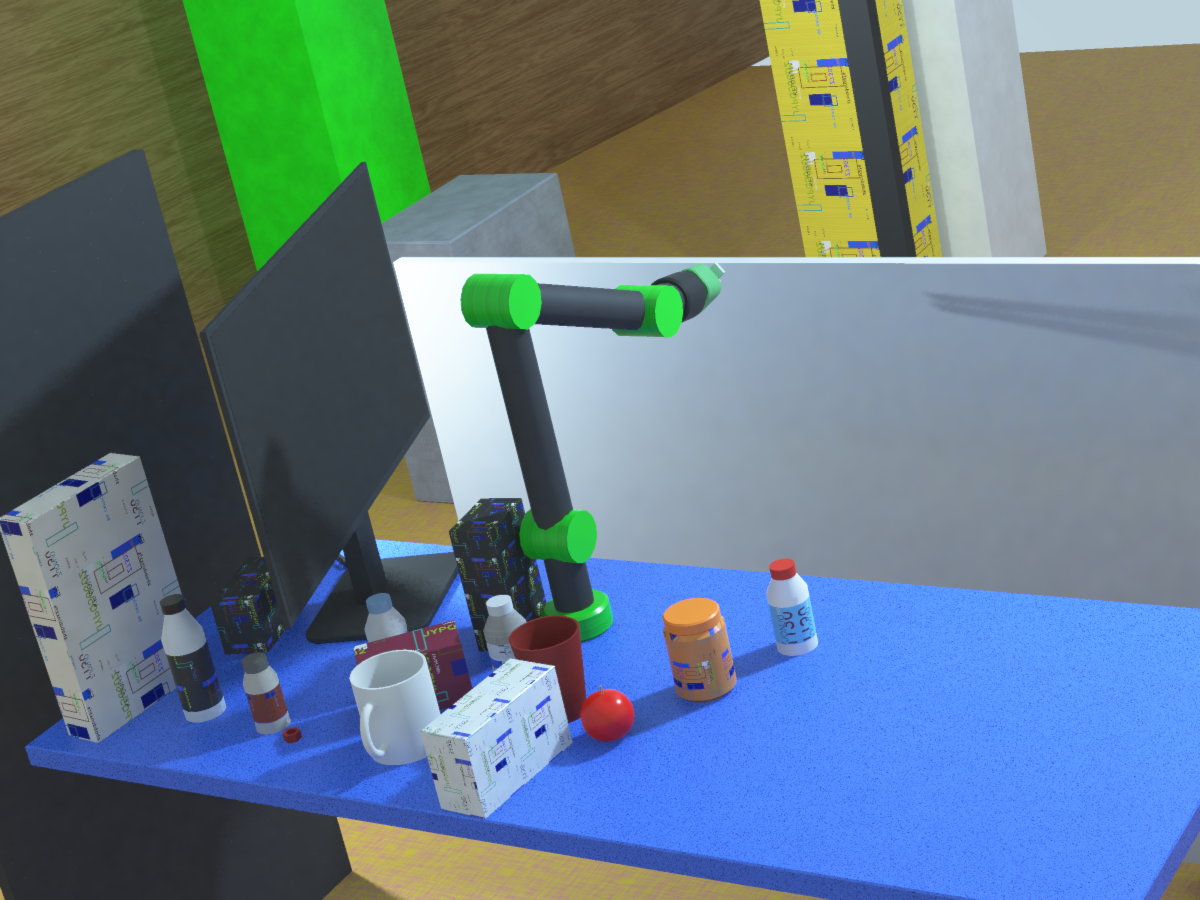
<question>Next: overall length of the jar. Report lengths in meters. Return JSON.</question>
<answer>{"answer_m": 0.12}</answer>
<question>Before I do anything, I need to know how wide the jar is. Report lengths in meters. Return JSON.</question>
<answer>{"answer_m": 0.07}</answer>
